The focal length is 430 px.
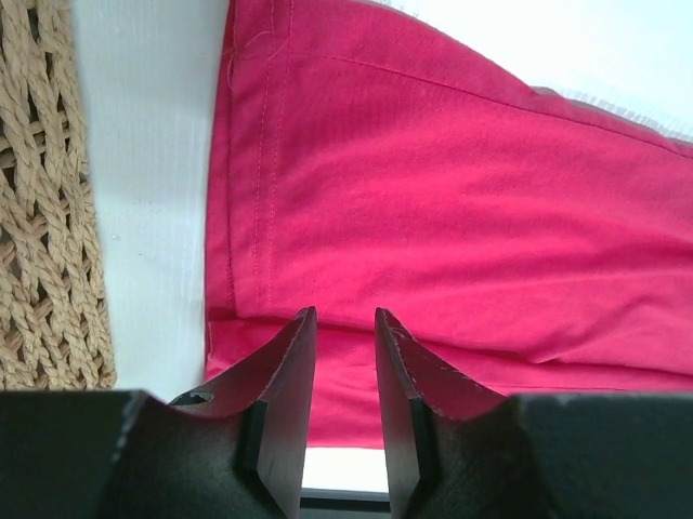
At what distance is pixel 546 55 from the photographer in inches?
6.78

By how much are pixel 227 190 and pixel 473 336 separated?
16.2cm

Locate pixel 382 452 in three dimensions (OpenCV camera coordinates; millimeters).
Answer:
(26, 147, 348)

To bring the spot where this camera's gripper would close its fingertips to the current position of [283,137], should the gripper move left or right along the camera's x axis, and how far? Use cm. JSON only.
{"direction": "left", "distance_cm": 2.6}

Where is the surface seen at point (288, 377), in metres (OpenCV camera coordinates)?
(-0.013, 0.023, 0.091)

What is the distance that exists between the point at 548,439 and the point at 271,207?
0.179m

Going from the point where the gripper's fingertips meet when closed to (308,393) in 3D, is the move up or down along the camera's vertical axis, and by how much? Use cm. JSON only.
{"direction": "down", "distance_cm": 1.8}

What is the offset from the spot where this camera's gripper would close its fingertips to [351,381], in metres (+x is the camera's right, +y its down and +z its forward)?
(0.002, 0.056, 0.130)

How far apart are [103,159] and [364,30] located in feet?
0.395

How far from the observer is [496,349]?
27.3cm

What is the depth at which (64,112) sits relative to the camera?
0.162 m

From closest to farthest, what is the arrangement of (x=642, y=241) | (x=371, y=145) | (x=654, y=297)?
(x=371, y=145) → (x=642, y=241) → (x=654, y=297)

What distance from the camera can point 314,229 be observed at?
212 mm

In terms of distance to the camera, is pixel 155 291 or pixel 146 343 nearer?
pixel 155 291

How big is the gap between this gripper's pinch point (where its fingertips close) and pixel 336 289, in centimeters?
8.7

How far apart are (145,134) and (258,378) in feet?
0.451

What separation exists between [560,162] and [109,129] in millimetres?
192

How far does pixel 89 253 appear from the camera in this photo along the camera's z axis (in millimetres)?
201

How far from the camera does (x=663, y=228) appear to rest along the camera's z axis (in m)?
0.221

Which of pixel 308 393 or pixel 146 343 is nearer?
pixel 308 393

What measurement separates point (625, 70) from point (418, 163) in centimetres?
8.9

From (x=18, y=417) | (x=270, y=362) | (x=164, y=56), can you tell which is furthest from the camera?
(x=164, y=56)

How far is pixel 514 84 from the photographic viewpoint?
0.583 feet

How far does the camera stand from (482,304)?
9.70 inches

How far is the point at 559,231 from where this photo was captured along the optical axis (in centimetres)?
22.0

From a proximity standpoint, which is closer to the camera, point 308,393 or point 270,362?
point 270,362

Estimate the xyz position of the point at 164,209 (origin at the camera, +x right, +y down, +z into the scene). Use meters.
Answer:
(-0.086, -0.026, 0.205)
